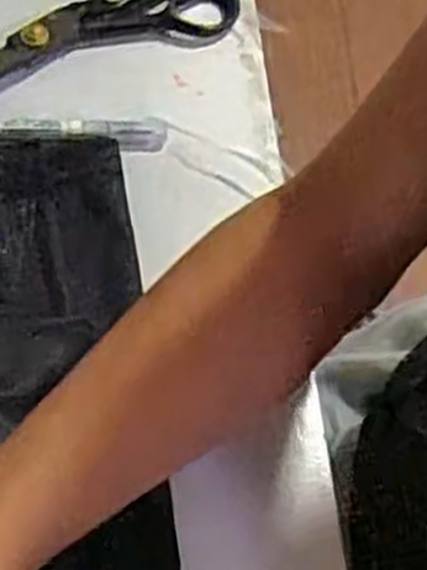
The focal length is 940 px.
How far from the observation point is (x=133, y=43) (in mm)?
551

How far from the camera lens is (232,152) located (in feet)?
1.73

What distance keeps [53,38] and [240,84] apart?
0.362 feet

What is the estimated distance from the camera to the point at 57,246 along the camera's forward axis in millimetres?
466

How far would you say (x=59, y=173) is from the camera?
492 millimetres

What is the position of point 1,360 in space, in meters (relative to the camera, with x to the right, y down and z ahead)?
(-0.096, 0.034, 0.418)

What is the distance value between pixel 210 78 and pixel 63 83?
0.08 meters

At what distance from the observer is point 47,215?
18.65 inches

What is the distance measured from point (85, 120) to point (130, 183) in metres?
0.04

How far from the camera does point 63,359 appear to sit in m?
0.43

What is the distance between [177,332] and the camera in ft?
1.21

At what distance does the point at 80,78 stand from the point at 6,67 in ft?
0.14

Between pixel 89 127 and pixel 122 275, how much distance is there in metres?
0.10

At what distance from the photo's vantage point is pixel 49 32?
531 mm

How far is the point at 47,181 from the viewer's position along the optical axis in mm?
487

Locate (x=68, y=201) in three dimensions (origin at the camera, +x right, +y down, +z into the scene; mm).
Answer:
(-75, -43, 485)

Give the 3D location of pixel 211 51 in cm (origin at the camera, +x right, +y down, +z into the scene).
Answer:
(-0.2, -13.6, 55.8)
